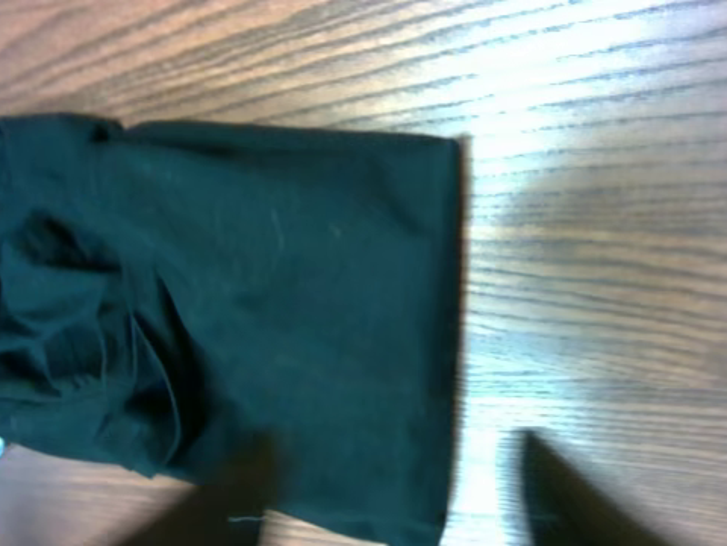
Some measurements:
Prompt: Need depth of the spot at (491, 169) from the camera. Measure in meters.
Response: 0.219 m

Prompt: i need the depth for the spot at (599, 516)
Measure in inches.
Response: 2.3 in

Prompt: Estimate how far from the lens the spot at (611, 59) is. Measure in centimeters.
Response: 18.8 cm

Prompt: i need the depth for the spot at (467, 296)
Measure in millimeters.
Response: 242 mm

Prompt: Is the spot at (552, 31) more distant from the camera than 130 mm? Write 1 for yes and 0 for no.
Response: 1

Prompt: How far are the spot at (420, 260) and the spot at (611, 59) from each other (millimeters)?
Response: 116 mm

